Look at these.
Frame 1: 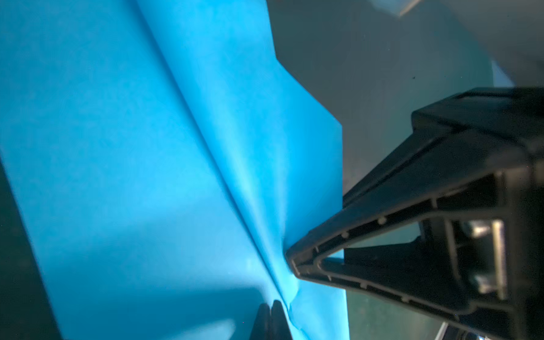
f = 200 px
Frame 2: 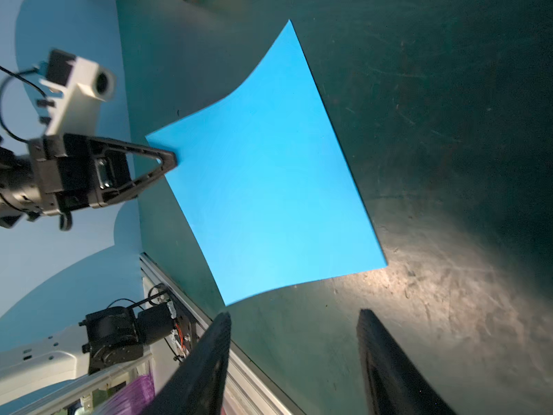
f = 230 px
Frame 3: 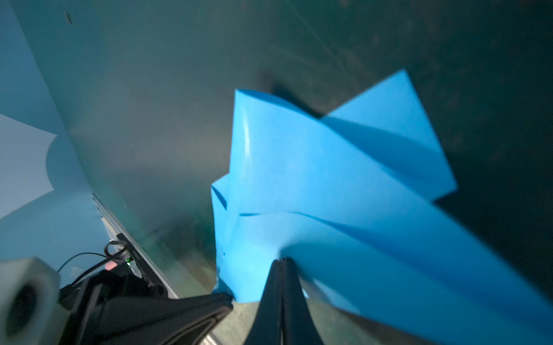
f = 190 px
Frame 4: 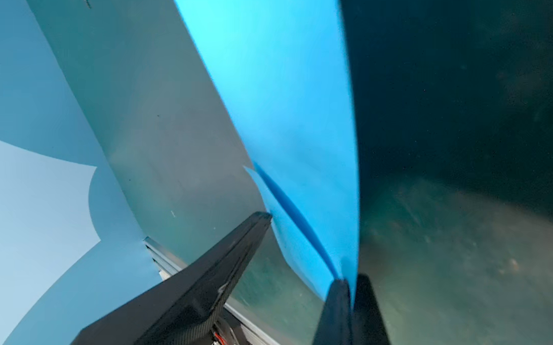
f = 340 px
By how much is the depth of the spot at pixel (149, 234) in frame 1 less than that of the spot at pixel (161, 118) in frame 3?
6.2 centimetres
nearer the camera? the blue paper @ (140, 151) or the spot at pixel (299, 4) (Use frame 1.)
The blue paper @ (140, 151)
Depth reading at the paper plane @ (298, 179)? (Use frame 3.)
7.1 centimetres
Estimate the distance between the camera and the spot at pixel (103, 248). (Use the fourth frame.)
75.6 centimetres
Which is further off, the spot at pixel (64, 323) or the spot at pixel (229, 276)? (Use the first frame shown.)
The spot at pixel (229, 276)
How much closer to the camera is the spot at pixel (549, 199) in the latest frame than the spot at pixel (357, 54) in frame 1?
6.2 centimetres
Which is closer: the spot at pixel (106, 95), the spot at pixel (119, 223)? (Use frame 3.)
The spot at pixel (106, 95)
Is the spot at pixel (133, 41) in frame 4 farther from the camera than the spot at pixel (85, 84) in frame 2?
Yes
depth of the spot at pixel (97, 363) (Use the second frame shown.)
40.0 centimetres
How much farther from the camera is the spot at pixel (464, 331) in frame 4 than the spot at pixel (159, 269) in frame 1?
6.3 centimetres
